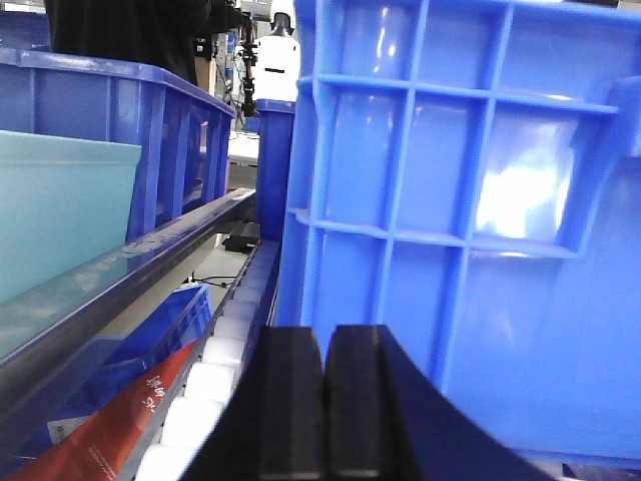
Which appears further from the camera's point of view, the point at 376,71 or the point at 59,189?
the point at 59,189

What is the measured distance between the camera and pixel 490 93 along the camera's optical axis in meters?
0.189

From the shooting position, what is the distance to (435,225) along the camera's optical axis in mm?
207

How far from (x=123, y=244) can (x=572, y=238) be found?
358 mm

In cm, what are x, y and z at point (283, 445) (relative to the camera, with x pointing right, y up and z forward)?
(-0.5, -3.2, 7.2)

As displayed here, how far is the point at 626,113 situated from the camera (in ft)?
0.616

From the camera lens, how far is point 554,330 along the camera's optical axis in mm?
219

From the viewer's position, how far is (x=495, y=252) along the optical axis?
206mm

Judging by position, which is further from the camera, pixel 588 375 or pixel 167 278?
pixel 167 278

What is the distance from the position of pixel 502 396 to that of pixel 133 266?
264mm

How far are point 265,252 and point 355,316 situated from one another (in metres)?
0.361

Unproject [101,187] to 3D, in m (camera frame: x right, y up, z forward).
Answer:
(-0.167, 0.028, 0.381)

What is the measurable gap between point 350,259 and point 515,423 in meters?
0.109

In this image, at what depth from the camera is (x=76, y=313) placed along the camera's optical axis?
27.6 cm

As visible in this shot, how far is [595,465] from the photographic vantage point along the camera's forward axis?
234 millimetres

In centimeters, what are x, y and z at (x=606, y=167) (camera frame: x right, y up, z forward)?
(11.3, 2.2, 19.8)

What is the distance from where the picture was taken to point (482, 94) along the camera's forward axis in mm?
187

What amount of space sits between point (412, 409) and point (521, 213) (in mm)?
154

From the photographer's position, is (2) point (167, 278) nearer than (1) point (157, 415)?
No

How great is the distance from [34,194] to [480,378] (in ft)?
0.868

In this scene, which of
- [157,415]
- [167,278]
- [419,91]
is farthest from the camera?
[167,278]

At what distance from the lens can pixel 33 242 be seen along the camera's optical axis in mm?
300

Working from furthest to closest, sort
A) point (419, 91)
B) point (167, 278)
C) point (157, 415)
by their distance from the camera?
point (167, 278), point (157, 415), point (419, 91)
